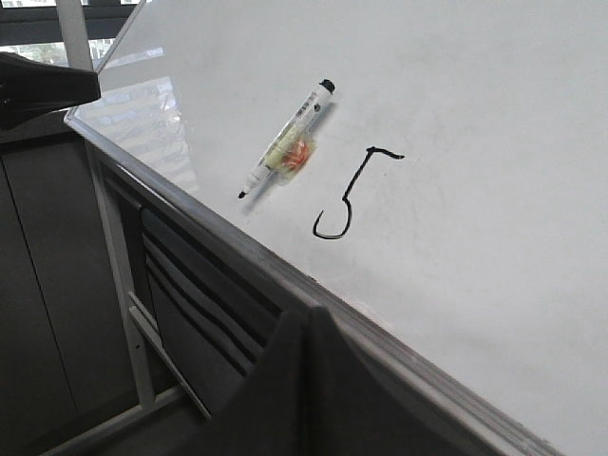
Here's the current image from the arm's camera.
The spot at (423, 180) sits 13.3 in from the camera.
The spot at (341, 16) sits 18.5 in from the camera.
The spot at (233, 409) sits 2.8 in from the camera.
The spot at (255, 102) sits 19.8 in from the camera.
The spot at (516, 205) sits 11.5 in from the camera.
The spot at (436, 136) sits 13.6 in from the camera.
